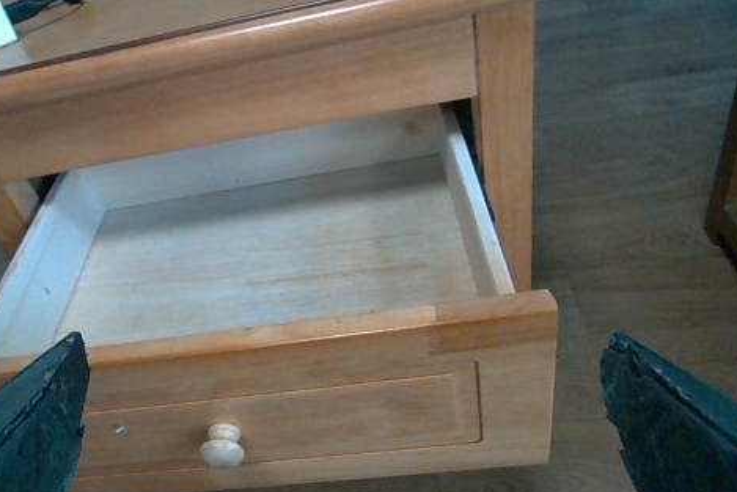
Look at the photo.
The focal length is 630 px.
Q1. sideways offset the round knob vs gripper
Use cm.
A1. left 4.1 cm

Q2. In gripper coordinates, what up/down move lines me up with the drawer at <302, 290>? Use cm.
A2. down 22.5 cm

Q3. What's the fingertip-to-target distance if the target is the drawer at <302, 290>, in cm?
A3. 38.2 cm

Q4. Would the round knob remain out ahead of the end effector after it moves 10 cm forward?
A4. yes

